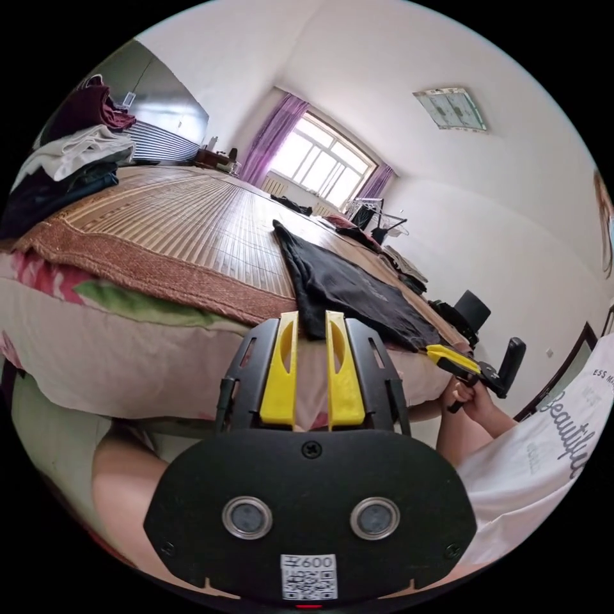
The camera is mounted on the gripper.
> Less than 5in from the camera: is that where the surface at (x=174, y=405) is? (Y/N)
N.
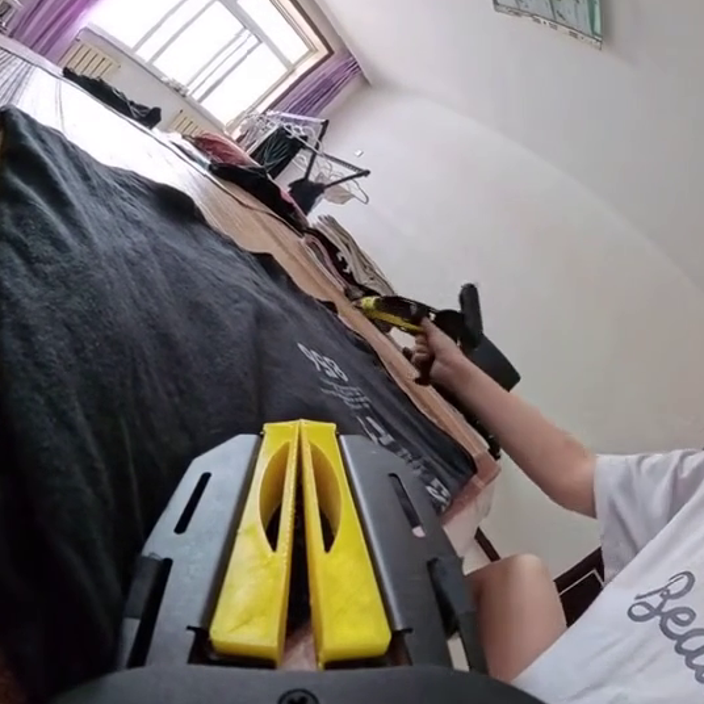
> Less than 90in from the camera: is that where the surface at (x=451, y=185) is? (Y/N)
N.
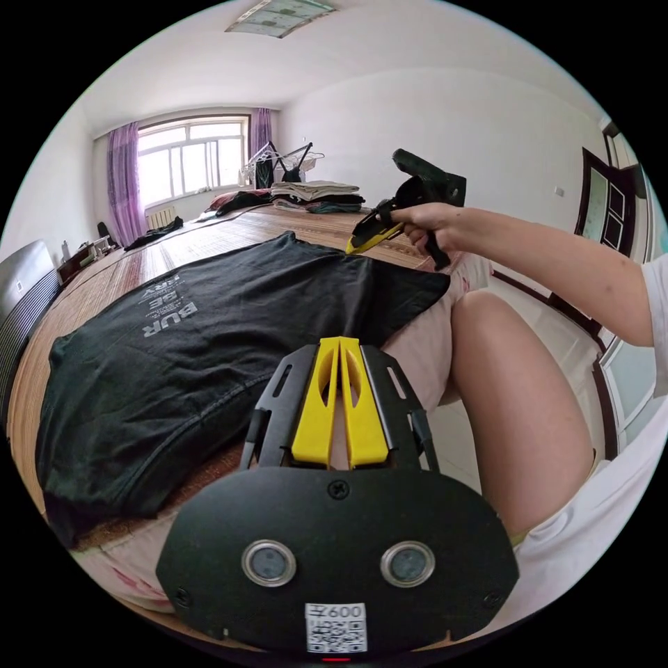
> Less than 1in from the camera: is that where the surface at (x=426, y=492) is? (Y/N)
N.
